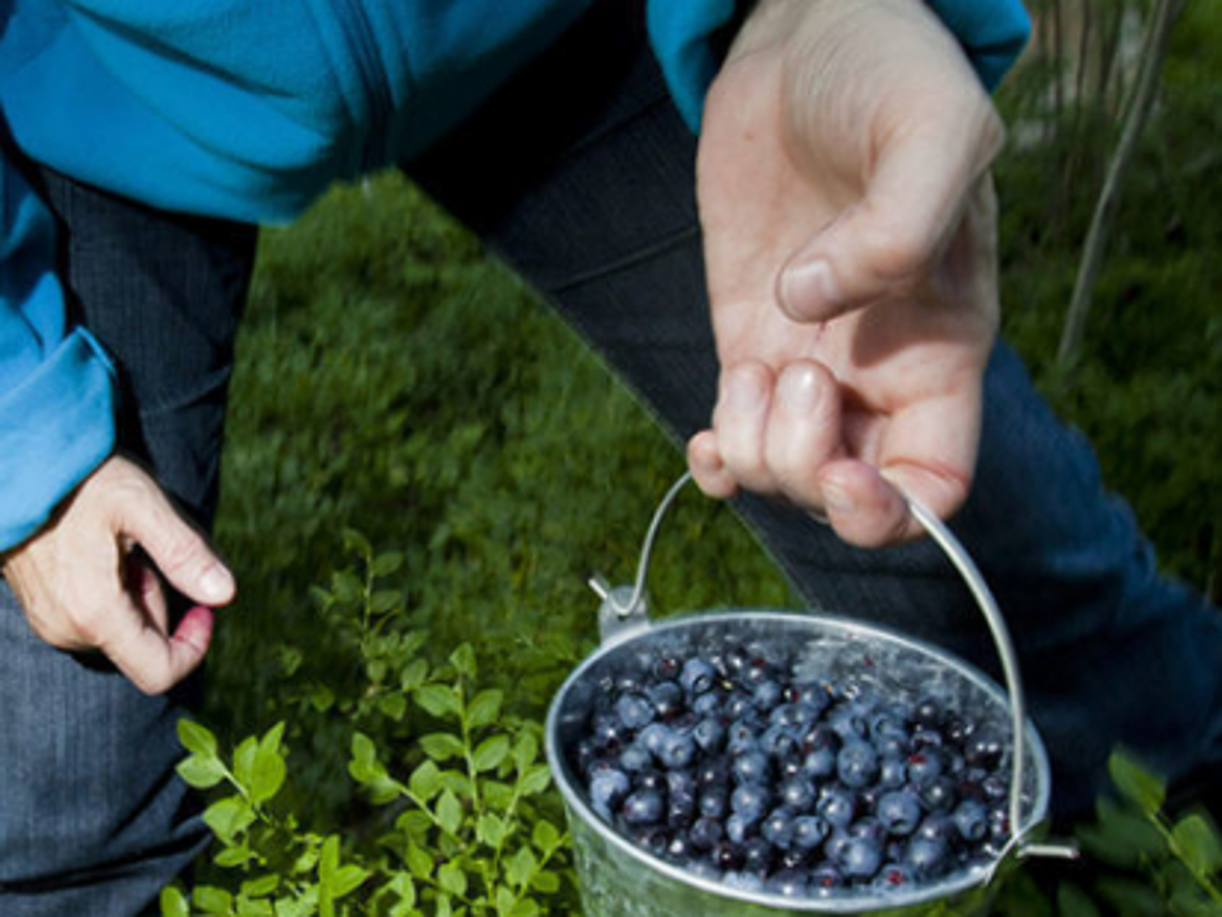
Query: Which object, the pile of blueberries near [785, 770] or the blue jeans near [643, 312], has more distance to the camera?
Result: blue jeans
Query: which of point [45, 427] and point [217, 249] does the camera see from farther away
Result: point [217, 249]
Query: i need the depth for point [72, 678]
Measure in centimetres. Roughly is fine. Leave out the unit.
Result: 79
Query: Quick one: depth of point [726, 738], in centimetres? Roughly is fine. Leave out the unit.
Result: 61
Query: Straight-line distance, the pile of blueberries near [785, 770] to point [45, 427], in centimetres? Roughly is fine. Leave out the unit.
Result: 37
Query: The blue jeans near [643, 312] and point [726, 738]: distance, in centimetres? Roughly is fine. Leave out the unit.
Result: 30
